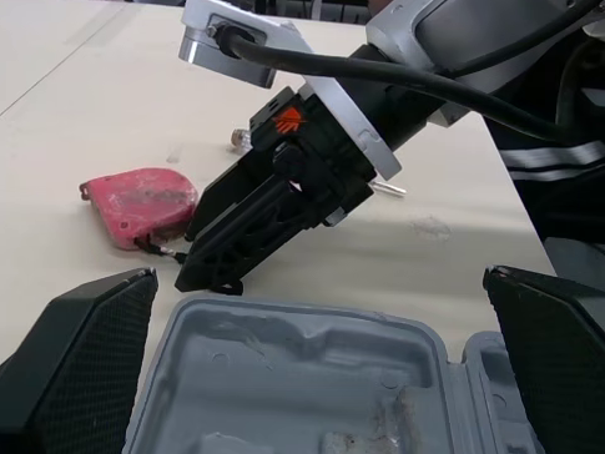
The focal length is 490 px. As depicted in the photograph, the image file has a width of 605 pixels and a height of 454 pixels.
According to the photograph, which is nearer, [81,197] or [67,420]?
[67,420]

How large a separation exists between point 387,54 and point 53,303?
17.8 cm

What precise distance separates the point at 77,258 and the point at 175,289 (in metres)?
0.060

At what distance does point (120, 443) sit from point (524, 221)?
327 millimetres

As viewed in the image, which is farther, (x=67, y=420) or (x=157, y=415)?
(x=157, y=415)

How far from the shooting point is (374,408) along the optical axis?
0.208m

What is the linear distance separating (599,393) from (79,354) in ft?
0.235

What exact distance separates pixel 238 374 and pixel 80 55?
415 millimetres

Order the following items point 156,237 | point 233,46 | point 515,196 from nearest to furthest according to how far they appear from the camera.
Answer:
point 233,46 < point 156,237 < point 515,196

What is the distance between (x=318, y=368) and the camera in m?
0.222

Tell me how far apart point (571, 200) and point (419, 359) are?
758 millimetres

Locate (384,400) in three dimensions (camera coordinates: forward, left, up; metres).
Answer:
(0.210, -0.035, -0.075)

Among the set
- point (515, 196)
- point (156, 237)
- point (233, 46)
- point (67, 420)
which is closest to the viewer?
point (67, 420)

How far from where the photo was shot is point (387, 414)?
204 mm

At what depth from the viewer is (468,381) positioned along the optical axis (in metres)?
0.203

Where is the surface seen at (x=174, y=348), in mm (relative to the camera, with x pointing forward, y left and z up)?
(204, 55, -51)

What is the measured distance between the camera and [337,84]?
0.203 metres

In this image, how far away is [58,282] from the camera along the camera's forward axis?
253 millimetres

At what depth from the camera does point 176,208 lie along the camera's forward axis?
0.914 feet

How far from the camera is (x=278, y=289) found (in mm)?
266

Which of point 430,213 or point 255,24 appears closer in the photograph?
point 255,24

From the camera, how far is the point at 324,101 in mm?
205

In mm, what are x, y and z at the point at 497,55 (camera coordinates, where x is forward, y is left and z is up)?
(203, -78, 69)
